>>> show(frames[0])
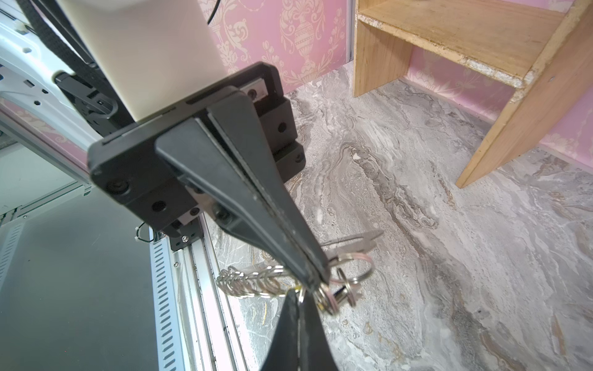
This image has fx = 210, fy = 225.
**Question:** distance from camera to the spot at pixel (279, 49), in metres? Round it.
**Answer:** 0.72 meters

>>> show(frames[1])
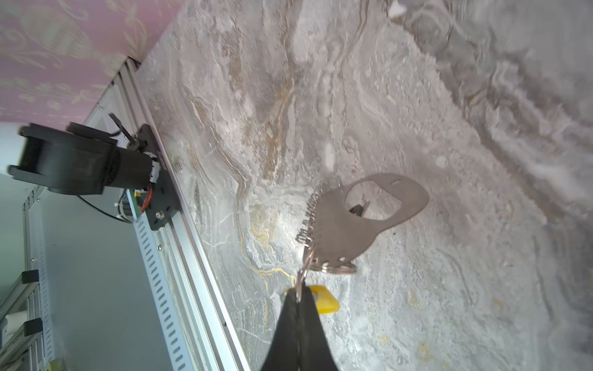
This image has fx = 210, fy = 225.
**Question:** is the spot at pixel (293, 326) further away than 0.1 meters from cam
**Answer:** No

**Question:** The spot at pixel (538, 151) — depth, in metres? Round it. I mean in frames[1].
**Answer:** 0.18 meters

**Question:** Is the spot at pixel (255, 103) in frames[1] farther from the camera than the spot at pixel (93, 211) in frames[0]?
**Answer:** No

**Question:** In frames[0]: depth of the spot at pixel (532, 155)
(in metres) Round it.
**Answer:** 0.45 meters

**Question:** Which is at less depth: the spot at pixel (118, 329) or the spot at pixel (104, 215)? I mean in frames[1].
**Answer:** The spot at pixel (118, 329)

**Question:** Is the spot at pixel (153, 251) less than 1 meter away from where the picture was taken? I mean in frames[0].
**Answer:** Yes

